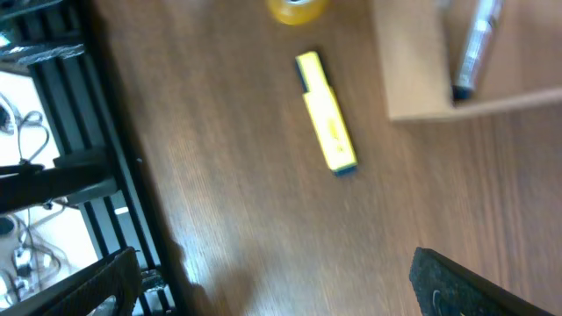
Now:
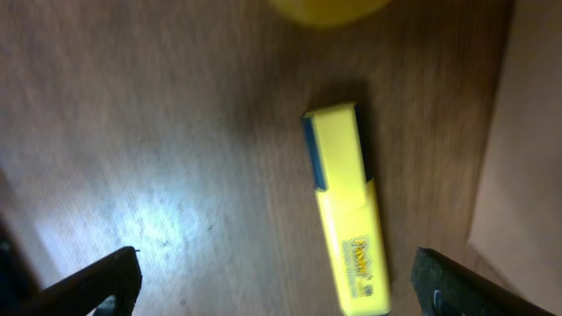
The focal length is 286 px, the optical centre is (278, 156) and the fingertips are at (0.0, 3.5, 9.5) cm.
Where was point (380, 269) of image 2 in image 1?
[344, 134]
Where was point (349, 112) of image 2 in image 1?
[314, 54]
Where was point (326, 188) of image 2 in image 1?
[309, 91]
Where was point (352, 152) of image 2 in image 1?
[319, 71]
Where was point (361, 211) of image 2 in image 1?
[328, 101]
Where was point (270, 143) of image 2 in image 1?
[280, 78]
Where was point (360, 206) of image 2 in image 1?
[327, 98]
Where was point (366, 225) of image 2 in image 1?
[332, 109]
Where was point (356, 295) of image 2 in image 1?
[334, 152]
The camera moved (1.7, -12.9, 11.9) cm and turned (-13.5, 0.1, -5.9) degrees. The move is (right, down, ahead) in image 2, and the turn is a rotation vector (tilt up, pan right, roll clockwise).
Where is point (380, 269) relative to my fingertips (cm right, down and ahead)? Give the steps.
Match in image 1: (344, 134)
Lens distortion: small
Without the rotation = (344, 134) rotated by (13.5, -0.1, 5.9) degrees = (352, 71)
Shift in y = 71 - 269 = -198 px
Pixels from centre = 71 - 156 = -85 px
Depth = (focal length * move down - pixels from centre * move ahead) / shift = (286 * (-12.9) - (-85) * 11.9) / (-198) = (-3689.4 - (-1011.5)) / (-198) = -2677.9 / (-198) = 13.5 cm
Right of the camera = (x - centre x) * depth / focal length = (380 - 278) * 13.5 / 286 = 4.8 cm
Down from the camera = (y - centre y) * depth / focal length = (269 - 156) * 13.5 / 286 = 5.3 cm
Offset = (right, down, depth) - fingertips = (4.8, 5.3, 13.5) - (0.0, 3.5, 9.5) = (4.8, 1.8, 4.0) cm
If I closed now, would that point be between the fingertips? no
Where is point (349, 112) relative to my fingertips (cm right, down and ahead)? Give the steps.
Match in image 1: (314, 54)
Lens distortion: small
Without the rotation = (314, 54) rotated by (13.5, -0.1, 5.9) degrees = (333, -25)
Shift in y = -25 - 112 = -137 px
Pixels from centre = -25 - 156 = -181 px
Depth = (focal length * move down - pixels from centre * move ahead) / shift = (286 * (-12.9) - (-181) * 11.9) / (-137) = (-3689.4 - (-2153.9)) / (-137) = -1535.5 / (-137) = 11.2 cm
Right of the camera = (x - centre x) * depth / focal length = (349 - 278) * 11.2 / 286 = 2.8 cm
Down from the camera = (y - centre y) * depth / focal length = (112 - 156) * 11.2 / 286 = -1.7 cm
Offset = (right, down, depth) - fingertips = (2.8, -1.7, 11.2) - (0.0, 3.5, 9.5) = (2.8, -5.2, 1.7) cm
If I closed now, would that point be between the fingertips? no
